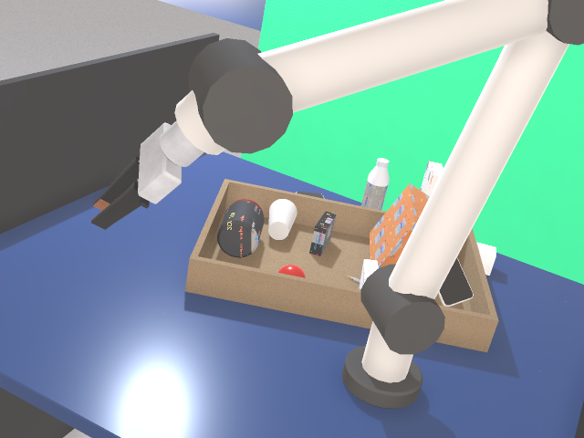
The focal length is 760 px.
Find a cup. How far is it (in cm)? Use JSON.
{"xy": [281, 218], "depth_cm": 171.3}
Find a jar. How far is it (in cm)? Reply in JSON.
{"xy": [241, 228], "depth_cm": 159.9}
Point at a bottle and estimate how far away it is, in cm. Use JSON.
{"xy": [376, 185], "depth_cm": 190.9}
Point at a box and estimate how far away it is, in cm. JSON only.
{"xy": [322, 234], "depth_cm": 168.4}
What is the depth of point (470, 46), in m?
0.989
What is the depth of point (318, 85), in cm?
90.7
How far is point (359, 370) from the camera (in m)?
1.301
